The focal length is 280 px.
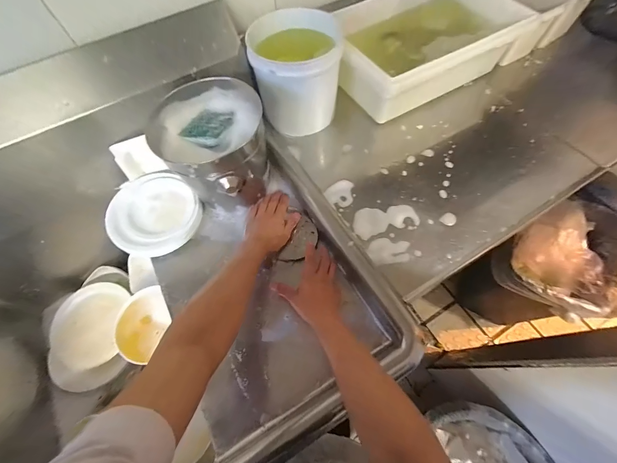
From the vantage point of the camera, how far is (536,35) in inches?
27.31

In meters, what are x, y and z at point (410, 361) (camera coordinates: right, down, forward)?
(0.161, 0.205, 0.441)

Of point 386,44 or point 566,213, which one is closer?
point 386,44

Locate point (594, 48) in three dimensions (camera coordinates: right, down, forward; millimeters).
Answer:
(820, -526, 801)

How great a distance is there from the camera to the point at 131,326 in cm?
72.4

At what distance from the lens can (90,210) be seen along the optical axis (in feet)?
2.48

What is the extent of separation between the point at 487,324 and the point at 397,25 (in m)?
1.19

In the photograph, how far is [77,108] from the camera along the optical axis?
521 mm

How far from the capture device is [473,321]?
122.0 centimetres

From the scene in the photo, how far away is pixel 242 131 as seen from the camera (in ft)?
1.69

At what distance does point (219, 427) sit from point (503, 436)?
762 mm

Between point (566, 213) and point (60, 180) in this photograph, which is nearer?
point (60, 180)

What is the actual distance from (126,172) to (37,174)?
162 mm

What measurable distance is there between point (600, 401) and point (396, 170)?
2.335 ft

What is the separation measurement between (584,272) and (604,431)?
18.53 inches

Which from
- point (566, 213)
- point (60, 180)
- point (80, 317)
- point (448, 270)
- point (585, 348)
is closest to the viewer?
point (448, 270)

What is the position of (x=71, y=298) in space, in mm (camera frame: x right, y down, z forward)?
(-670, 189, 790)

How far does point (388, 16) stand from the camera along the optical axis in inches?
28.62

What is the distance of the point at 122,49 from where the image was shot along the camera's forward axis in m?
0.55

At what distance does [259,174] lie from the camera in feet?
1.90

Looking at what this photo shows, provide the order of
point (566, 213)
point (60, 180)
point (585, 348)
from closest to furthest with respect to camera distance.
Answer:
point (585, 348), point (60, 180), point (566, 213)

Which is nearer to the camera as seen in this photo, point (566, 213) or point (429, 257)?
point (429, 257)

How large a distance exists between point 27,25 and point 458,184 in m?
1.01
